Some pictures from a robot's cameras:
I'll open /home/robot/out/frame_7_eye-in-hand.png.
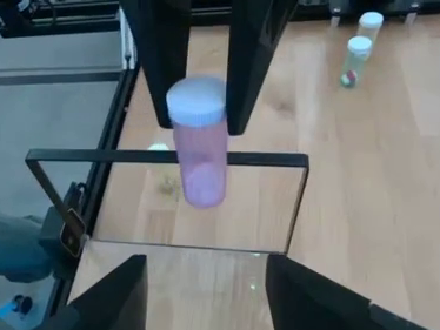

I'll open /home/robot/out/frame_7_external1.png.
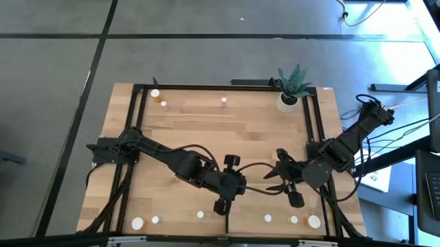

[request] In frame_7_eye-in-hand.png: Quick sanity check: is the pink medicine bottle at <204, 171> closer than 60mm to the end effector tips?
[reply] no
